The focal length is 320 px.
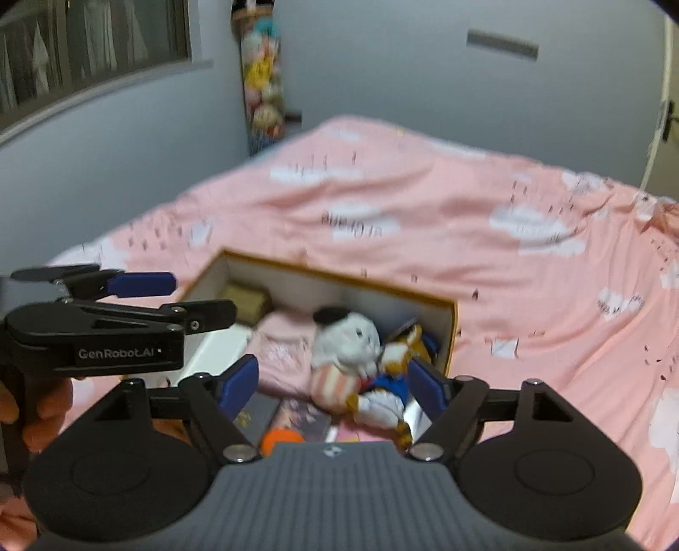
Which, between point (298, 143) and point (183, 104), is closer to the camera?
point (298, 143)

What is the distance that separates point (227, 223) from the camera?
54.1 cm

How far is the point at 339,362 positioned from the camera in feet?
1.03

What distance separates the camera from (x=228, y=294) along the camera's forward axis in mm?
402

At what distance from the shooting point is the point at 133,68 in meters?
1.05

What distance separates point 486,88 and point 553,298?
1445 mm

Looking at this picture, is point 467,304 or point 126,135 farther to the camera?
point 126,135

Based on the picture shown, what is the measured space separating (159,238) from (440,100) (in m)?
1.57

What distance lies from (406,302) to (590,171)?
69.13 inches

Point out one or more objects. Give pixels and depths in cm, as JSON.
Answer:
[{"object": "folded pink cloth", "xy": [282, 352], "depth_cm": 35.7}, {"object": "tan block", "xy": [248, 299], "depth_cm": 39.4}, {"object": "black cap", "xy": [330, 315], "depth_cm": 34.0}, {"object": "open cardboard box", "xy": [451, 335], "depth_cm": 28.5}, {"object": "pink cloud-print cover", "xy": [425, 221], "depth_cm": 56.0}]

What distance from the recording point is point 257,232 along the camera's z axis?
21.22 inches

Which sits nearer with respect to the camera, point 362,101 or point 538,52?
point 538,52

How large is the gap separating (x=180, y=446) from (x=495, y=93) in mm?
1846

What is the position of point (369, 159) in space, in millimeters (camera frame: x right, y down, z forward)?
(75, -322, 740)

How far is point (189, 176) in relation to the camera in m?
1.55

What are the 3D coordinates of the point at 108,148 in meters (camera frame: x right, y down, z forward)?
(-1.029, -0.629, 1.041)

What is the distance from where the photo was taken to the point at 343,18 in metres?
1.31

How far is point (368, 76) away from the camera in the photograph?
59.43 inches
